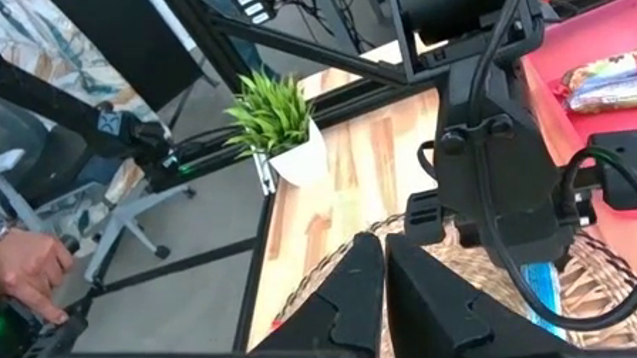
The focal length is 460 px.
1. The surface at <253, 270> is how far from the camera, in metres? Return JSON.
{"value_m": 0.594}
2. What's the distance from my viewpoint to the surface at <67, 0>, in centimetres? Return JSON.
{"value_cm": 280.5}
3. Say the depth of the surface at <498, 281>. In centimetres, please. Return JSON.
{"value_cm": 41.0}
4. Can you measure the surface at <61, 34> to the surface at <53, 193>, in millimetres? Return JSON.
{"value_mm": 1288}
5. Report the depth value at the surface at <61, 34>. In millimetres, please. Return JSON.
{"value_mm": 2759}
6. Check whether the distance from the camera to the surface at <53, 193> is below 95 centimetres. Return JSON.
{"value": false}
